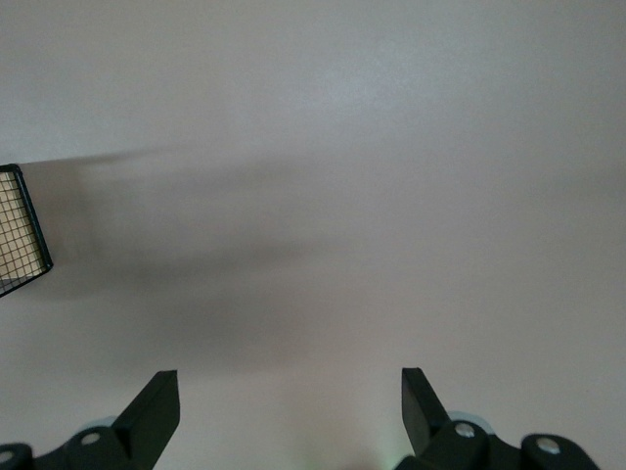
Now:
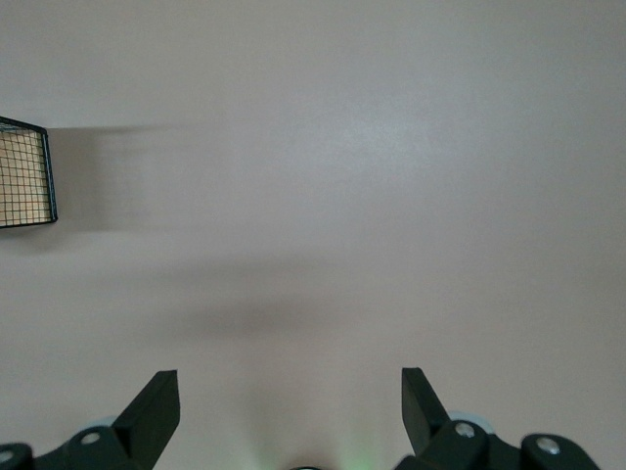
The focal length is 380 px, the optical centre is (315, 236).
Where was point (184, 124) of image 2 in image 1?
[182, 145]
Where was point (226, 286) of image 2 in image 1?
[253, 318]
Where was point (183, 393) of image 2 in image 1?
[220, 424]
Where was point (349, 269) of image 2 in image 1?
[387, 288]
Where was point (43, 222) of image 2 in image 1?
[38, 275]
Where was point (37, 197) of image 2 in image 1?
[25, 249]
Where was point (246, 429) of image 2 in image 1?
[289, 450]
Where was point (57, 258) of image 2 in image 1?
[61, 305]
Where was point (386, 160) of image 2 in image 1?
[424, 165]
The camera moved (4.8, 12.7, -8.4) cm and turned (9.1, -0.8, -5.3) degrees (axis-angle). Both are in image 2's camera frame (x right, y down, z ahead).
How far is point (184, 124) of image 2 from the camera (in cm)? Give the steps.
Same point in image 1: (182, 145)
Lens distortion: small
Corrected for the turn = (182, 145) rotated by (-9.1, 0.8, 5.3) degrees = (197, 196)
Parallax in y = 196 - 124 = 72 px
Pixels from centre = 196 - 236 = -40 px
Depth = (focal length × move down - pixels from centre × move ahead) / parallax = (380 × 12.7 - (-40) × (-8.4)) / 72 = (4826 - 336) / 72 = 4490 / 72 = 62.4 cm
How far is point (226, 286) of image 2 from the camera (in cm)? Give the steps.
Same point in image 1: (253, 318)
Lens distortion: small
Corrected for the turn = (253, 318) rotated by (-9.1, 0.8, 5.3) degrees = (245, 377)
Parallax in y = 377 - 286 = 91 px
Pixels from centre = 377 - 236 = 141 px
Depth = (focal length × move down - pixels from centre × move ahead) / parallax = (380 × 12.7 - 141 × (-8.4)) / 91 = (4826 - (-1184.4)) / 91 = 6010.4 / 91 = 66.0 cm
